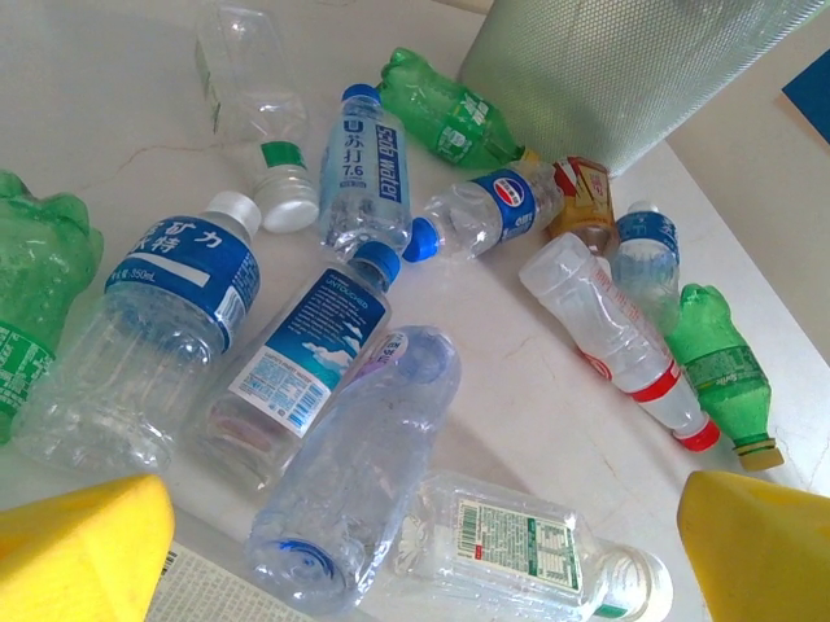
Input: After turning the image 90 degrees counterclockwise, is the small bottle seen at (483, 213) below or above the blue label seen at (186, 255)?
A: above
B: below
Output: A
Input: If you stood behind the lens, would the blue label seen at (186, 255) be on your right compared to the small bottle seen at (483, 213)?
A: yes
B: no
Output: B
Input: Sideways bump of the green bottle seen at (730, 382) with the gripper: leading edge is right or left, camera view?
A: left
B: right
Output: B
